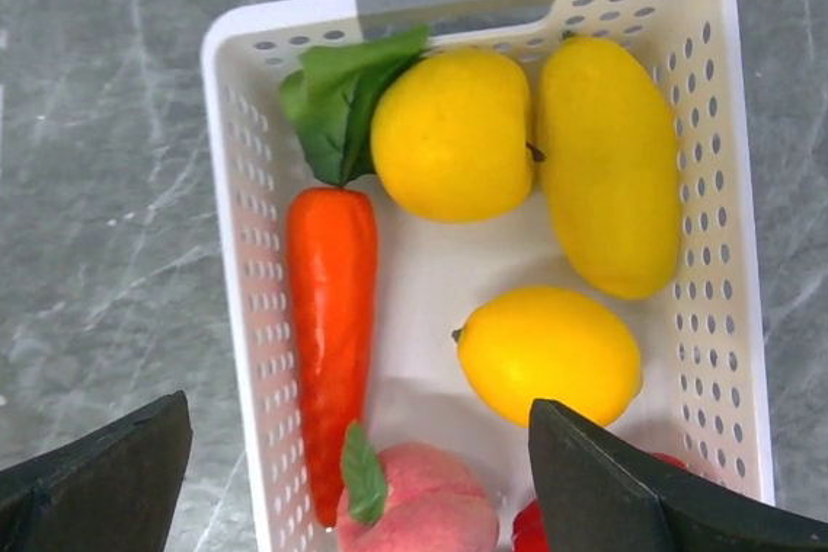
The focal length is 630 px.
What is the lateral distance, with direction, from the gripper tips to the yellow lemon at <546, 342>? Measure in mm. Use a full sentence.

To line the gripper up with the yellow lemon at <546, 342>, it needs to move 76 millimetres to the right.

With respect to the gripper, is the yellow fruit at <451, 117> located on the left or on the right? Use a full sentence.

Relative to the end effector, the yellow fruit at <451, 117> falls on the right.

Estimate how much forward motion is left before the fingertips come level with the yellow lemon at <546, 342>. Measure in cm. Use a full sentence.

To be level with the yellow lemon at <546, 342>, the gripper must still advance 9.3 centimetres.

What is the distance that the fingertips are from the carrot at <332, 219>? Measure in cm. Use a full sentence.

The carrot at <332, 219> is located 16.0 centimetres from the end effector's fingertips.

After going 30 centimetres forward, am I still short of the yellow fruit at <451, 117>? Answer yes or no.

No

